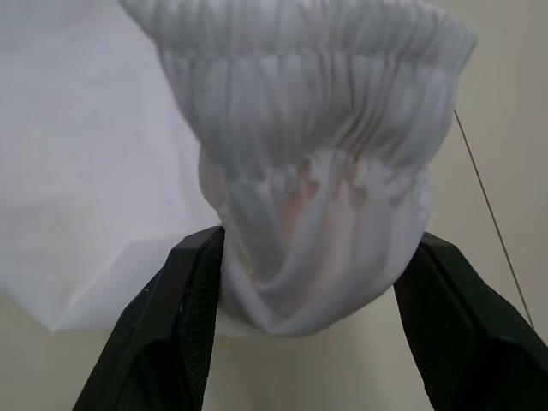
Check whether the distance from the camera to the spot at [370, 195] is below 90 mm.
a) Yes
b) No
a
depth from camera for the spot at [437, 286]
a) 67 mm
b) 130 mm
a
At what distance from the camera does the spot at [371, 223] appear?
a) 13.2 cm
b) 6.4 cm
b
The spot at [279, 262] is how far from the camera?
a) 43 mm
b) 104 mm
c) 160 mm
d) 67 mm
d
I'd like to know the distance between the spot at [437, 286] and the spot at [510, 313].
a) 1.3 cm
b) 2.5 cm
a
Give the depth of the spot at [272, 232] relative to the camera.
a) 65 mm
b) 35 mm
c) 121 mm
a
